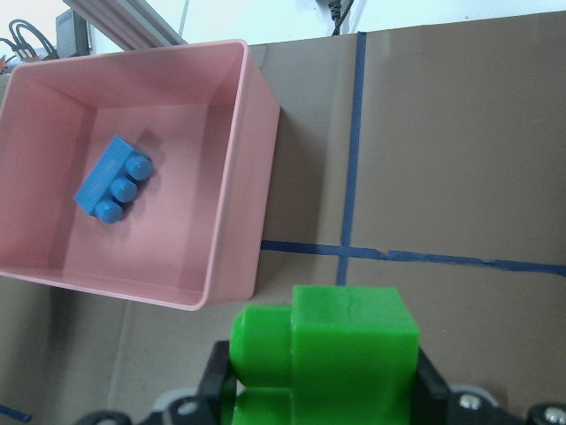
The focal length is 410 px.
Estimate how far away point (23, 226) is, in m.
0.503
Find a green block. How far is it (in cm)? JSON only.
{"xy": [342, 349], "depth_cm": 11.3}
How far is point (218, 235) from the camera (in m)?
0.336
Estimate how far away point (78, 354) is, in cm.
49.4
